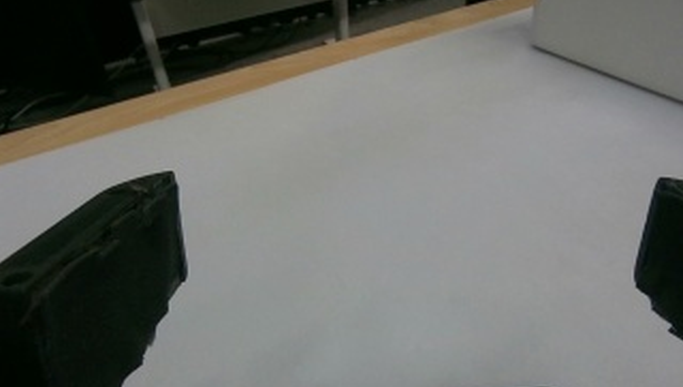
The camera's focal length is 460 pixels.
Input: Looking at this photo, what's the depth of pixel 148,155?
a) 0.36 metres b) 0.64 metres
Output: a) 0.36 metres
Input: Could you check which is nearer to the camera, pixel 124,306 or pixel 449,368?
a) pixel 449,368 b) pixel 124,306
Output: b) pixel 124,306
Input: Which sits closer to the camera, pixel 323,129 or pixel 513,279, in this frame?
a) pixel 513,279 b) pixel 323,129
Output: a) pixel 513,279
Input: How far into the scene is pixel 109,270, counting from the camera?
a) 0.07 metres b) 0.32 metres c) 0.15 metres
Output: a) 0.07 metres
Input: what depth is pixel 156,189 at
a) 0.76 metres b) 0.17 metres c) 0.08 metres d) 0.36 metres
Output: c) 0.08 metres
